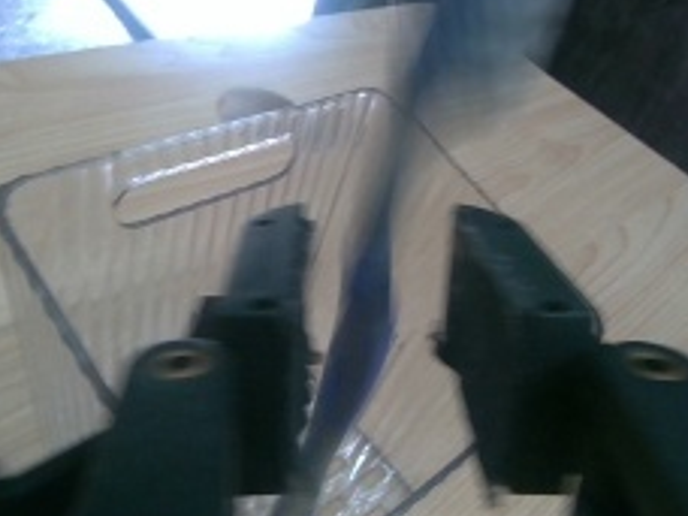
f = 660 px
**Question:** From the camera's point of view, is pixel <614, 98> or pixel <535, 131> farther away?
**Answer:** pixel <614, 98>

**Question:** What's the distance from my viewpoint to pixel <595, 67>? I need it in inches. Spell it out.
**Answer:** fifty-two inches

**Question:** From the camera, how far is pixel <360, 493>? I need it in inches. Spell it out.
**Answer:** nine inches

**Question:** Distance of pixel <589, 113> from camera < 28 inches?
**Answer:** yep

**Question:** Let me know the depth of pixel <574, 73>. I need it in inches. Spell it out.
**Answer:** fifty-four inches

